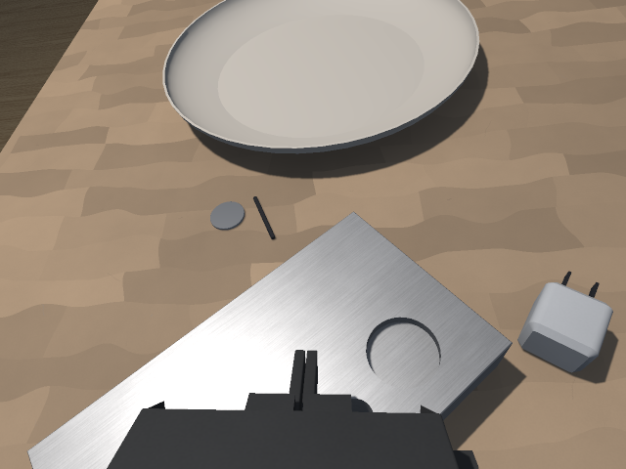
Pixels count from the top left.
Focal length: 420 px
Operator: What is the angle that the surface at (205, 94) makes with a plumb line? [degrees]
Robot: 68°
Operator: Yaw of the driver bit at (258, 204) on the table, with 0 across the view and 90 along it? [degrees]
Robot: 67°
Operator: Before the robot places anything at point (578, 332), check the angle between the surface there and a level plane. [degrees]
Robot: 0°
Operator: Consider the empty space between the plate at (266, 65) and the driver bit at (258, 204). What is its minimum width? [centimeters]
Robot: 3.1 centimeters
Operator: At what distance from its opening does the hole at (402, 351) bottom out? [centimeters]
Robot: 0.5 centimeters
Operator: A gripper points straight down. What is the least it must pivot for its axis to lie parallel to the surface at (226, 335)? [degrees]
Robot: 90°
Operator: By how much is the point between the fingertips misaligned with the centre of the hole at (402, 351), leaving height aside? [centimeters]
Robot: 4.1 centimeters
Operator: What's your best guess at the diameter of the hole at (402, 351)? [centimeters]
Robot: 3.2 centimeters
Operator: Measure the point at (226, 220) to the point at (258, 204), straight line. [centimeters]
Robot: 2.4 centimeters
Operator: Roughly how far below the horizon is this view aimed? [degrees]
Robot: 53°
